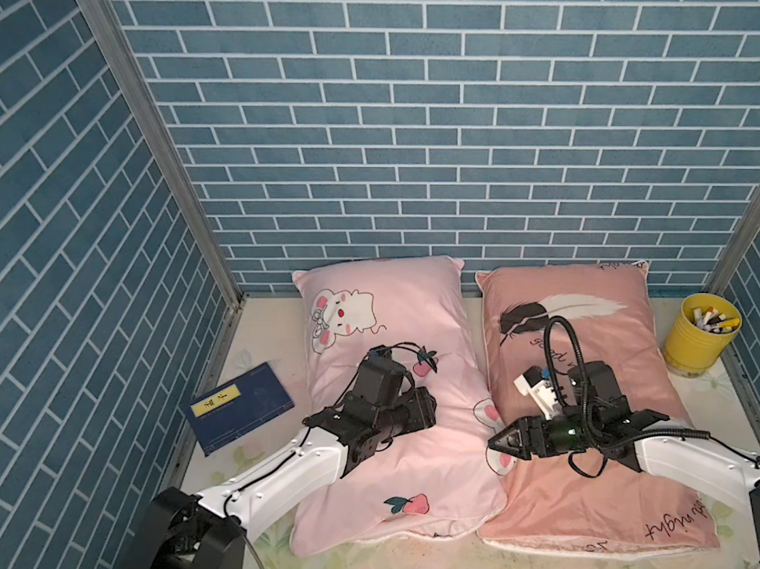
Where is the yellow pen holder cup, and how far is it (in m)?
(702, 328), 0.994 m
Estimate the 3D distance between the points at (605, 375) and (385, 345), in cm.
34.5
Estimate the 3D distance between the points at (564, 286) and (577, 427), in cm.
48.7
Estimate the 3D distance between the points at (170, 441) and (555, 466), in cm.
75.9
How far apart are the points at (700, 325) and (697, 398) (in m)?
0.17
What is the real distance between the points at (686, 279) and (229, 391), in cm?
109.6
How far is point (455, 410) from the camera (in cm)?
89.1
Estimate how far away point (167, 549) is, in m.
0.47
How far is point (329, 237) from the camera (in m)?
1.14
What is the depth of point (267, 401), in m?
1.03
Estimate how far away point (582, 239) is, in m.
1.15
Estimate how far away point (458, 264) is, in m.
1.20
